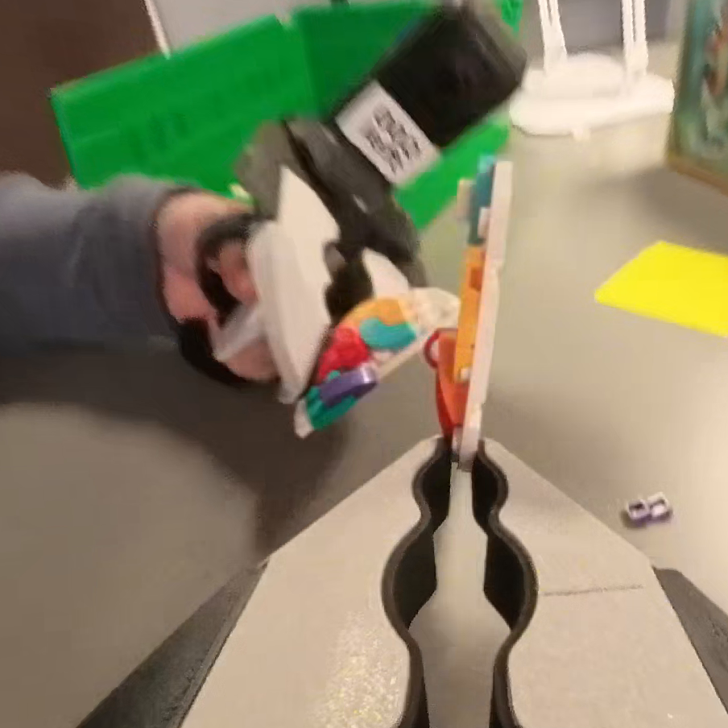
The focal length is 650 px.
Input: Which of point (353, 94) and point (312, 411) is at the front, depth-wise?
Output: Point (312, 411).
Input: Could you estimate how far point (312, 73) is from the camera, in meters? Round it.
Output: 0.67 metres.
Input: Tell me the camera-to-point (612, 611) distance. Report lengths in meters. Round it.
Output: 0.08 metres.
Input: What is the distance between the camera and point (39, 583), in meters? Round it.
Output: 0.26 metres.
